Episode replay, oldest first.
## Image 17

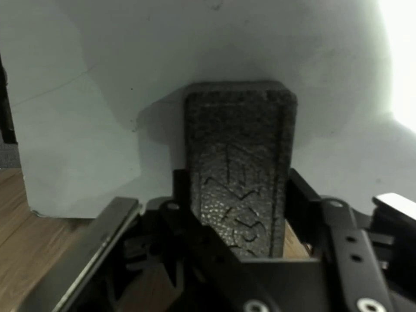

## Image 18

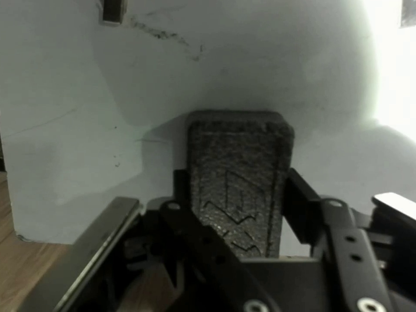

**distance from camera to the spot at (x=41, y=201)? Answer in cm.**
18.8 cm

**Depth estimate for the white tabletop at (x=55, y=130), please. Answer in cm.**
17.6 cm

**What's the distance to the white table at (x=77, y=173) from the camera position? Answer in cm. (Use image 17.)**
17.9 cm

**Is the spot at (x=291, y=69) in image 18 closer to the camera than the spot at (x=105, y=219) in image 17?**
no

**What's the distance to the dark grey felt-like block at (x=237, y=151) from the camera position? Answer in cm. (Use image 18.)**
15.5 cm

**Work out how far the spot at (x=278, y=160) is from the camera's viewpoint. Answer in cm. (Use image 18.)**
15.5 cm

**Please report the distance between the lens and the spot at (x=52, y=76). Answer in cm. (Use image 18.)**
16.8 cm

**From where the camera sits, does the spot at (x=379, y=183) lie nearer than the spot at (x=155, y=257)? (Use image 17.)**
no

